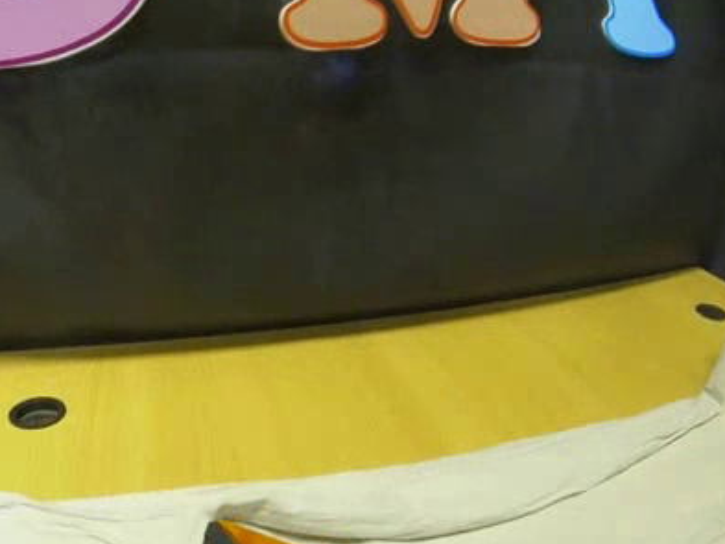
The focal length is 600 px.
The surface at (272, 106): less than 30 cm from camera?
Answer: no
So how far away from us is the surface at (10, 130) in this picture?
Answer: That's 40.8 cm.
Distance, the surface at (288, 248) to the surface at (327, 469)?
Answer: Around 25.3 cm, point to point.
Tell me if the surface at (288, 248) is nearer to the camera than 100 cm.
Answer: yes
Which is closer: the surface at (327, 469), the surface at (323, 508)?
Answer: That would be the surface at (323, 508).
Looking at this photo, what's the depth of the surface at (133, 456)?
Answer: Roughly 39.7 cm from the viewpoint.
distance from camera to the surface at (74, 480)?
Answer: Roughly 35.6 cm.
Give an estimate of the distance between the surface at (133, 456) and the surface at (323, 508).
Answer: ~15.6 cm
